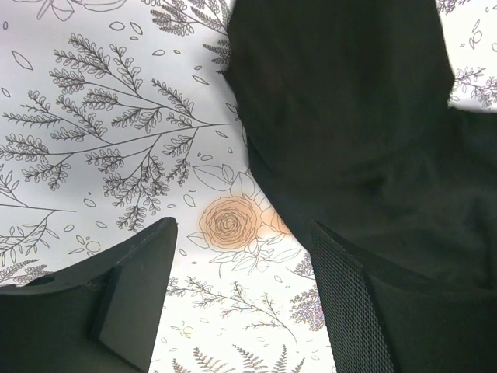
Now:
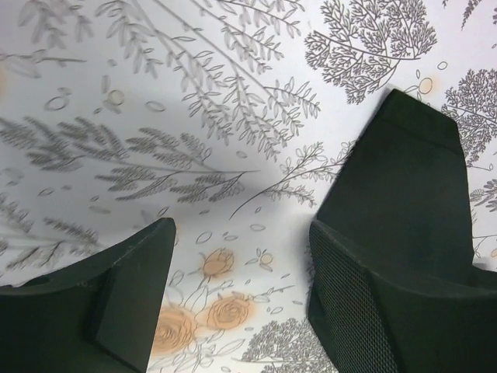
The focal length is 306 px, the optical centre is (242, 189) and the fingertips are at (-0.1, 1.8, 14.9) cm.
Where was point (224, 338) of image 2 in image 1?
[282, 243]
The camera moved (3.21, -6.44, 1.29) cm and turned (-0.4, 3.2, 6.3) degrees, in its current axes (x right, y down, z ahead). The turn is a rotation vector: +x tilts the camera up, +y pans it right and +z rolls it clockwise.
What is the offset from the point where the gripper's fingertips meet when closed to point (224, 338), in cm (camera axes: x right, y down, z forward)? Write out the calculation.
In image 1: (282, 243)
Lens distortion: small
With the camera's turn undone = (282, 243) rotated by (0.4, -3.2, -6.3) degrees = (270, 237)
Disparity in y = 237 − 338 = -101 px
Pixels from centre = 237 − 189 = 48 px
Depth = (focal length × move down − pixels from centre × move ahead) / disparity = (306 × (-6.44) − 48 × 1.29) / (-101) = (-1970.64 − 61.92) / (-101) = -2032.56 / (-101) = 20.1 cm
Right of the camera = (x − centre x) × depth / focal length = (224 − 242) × 20.1 / 306 = -1.2 cm
Down from the camera = (y − centre y) × depth / focal length = (338 − 189) × 20.1 / 306 = 9.8 cm
From the fingertips = (right, down, depth) − fingertips = (-1.2, 9.8, 20.1) − (-0.1, 1.8, 14.9) = (-1.1, 8.0, 5.2) cm
Would closing now pinch that exact spot? no
